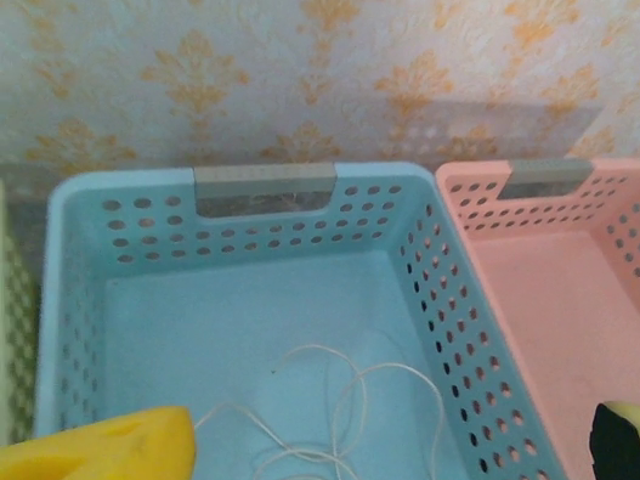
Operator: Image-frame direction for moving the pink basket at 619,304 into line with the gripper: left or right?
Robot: left
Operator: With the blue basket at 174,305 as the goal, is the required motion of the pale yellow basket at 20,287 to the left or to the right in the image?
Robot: right
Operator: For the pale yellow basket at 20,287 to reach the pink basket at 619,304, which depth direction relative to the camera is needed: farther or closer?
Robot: farther
